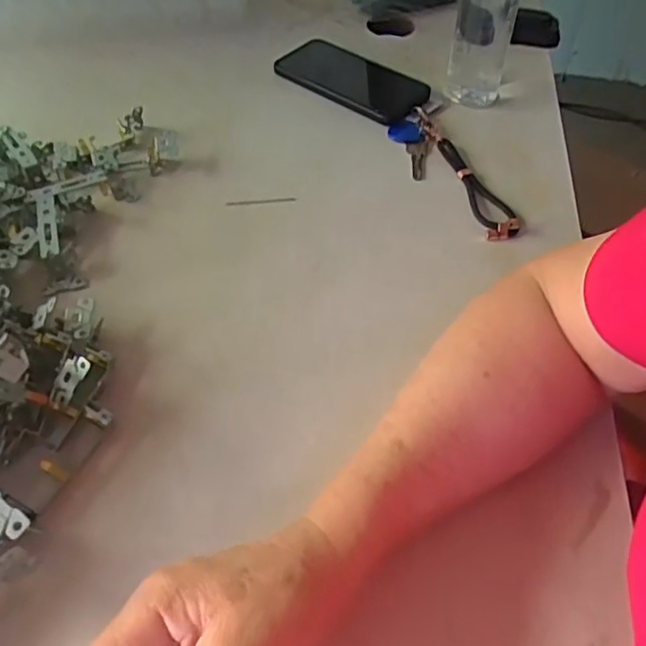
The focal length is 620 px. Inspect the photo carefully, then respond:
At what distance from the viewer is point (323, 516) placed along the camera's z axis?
31.1 centimetres

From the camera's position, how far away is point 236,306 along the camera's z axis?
1.576 ft

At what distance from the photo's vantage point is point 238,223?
0.530 meters

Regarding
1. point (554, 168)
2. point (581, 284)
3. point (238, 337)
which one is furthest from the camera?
point (554, 168)

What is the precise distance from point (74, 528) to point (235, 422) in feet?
0.368

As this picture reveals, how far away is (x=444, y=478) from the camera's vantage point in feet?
1.108

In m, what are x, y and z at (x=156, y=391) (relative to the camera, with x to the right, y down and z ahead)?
(-0.115, 0.047, 0.434)

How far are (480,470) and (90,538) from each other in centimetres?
22.7

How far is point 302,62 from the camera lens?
26.71 inches

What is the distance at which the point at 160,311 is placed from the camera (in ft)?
1.547

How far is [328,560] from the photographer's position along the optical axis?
29.2 cm

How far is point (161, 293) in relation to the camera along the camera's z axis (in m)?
0.482

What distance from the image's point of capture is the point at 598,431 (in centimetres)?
40.0

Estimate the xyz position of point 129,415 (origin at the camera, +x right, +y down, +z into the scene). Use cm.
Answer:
(-12.9, 6.1, 42.1)

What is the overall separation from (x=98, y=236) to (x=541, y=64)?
1.780 ft

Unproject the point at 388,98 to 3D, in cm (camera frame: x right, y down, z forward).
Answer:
(7.2, -24.7, 66.3)

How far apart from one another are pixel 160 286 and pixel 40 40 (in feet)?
1.301

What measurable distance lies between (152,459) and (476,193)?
1.179ft

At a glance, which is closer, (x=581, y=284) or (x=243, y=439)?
(x=581, y=284)

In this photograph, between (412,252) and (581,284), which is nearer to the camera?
(581,284)

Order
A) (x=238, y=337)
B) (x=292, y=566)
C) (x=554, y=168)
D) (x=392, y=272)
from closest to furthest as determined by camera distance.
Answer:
(x=292, y=566)
(x=238, y=337)
(x=392, y=272)
(x=554, y=168)

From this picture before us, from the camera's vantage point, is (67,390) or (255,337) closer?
(67,390)

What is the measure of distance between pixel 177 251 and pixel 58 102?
36.7cm
